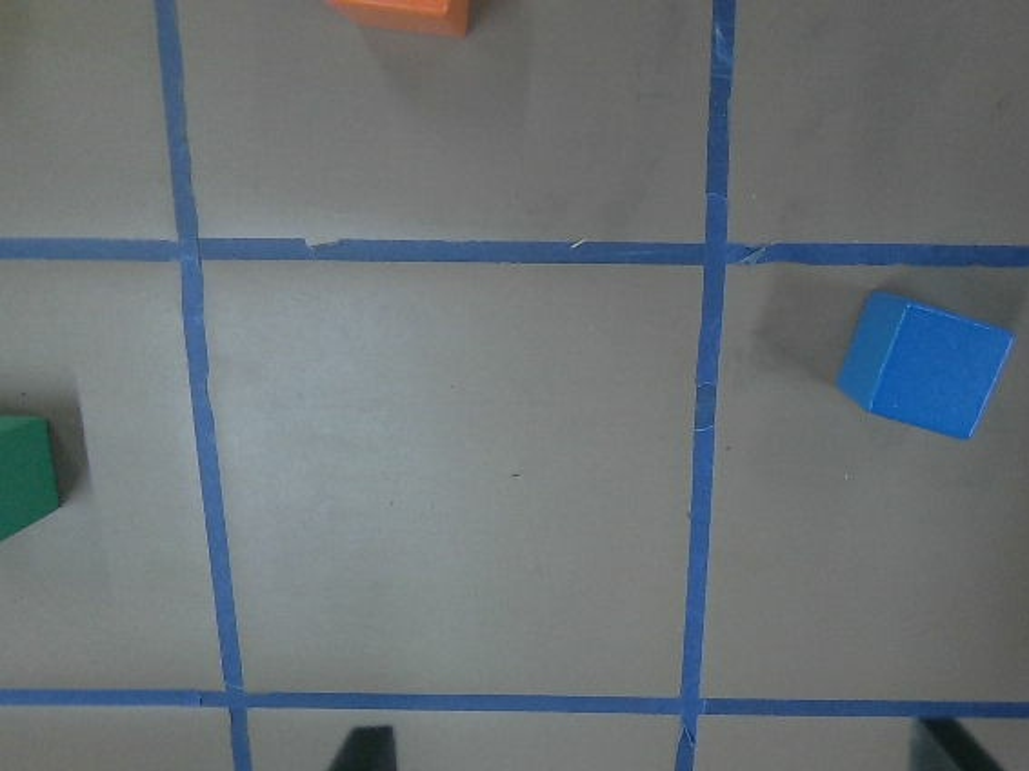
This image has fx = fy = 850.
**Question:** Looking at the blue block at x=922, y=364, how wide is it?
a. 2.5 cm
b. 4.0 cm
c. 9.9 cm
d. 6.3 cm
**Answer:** d

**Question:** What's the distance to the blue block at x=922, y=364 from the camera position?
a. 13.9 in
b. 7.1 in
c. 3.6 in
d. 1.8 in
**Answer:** a

